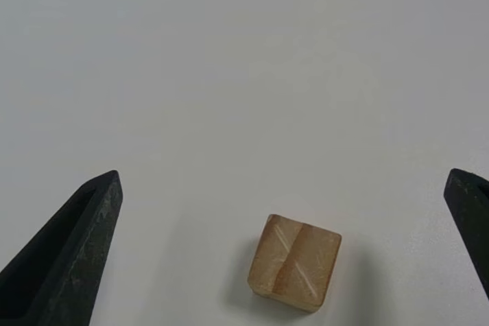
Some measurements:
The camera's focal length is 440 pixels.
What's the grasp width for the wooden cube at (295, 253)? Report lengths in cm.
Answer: 2.5
